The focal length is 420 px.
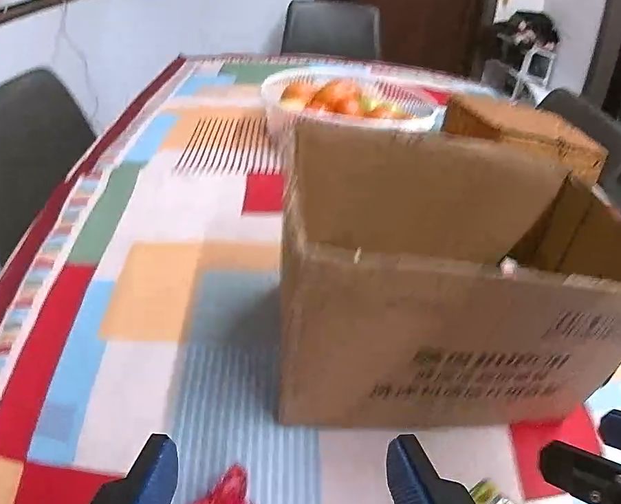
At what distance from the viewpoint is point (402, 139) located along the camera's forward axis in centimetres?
28.4

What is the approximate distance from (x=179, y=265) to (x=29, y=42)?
1175mm

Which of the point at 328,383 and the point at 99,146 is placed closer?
the point at 328,383

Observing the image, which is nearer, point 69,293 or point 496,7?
point 69,293

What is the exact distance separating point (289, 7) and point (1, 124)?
1.246m

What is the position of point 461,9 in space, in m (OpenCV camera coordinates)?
(0.880, -1.451, 2.072)

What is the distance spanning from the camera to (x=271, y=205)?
0.468 m

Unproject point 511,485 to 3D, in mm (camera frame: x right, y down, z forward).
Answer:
(144, 154, 237)

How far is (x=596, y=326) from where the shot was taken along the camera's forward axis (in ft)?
0.637

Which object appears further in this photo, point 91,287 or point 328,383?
point 91,287

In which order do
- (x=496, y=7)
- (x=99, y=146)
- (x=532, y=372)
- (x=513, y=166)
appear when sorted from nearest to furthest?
1. (x=532, y=372)
2. (x=513, y=166)
3. (x=99, y=146)
4. (x=496, y=7)

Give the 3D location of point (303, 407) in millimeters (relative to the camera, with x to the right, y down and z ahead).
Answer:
(-4, 93, 242)

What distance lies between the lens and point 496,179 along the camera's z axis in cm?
30.2

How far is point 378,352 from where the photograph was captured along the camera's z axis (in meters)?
0.206

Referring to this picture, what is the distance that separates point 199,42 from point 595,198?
1.886 metres

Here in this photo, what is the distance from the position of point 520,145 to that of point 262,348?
1.488 ft

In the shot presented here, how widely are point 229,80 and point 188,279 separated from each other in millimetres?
652

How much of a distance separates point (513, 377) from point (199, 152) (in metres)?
0.484

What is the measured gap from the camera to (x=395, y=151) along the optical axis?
11.41 inches

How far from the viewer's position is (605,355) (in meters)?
0.212

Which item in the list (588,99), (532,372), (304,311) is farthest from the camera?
(588,99)

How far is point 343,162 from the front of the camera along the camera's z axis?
29.5cm

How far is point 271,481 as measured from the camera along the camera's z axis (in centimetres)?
23.2
